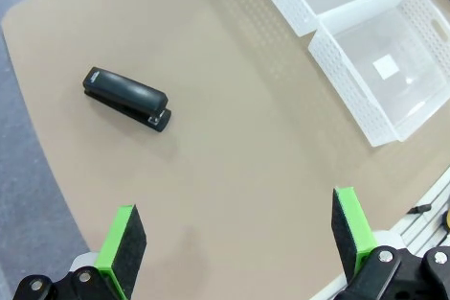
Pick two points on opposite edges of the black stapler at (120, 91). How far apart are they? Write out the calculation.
Actual span ≈ 12.0 cm
Edges: (87, 75), (169, 116)
Span in the image = √((169 - 87)² + (116 - 75)²) = 92 px
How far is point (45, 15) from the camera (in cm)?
48.8
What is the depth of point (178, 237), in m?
0.411
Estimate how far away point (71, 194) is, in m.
0.406
